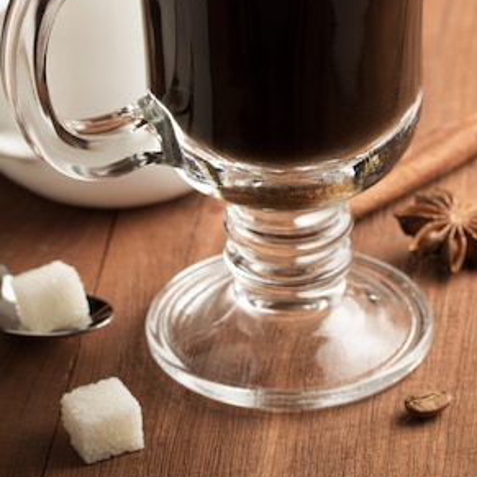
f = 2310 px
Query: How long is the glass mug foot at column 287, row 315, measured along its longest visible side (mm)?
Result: It measures roughly 67 millimetres.
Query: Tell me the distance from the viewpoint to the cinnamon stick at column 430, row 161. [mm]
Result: Close to 606 millimetres.
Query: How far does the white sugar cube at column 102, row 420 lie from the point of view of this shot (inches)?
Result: Somewhere near 19.8 inches.
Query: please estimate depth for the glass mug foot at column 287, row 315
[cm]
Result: The camera is 55.7 centimetres from the glass mug foot at column 287, row 315.
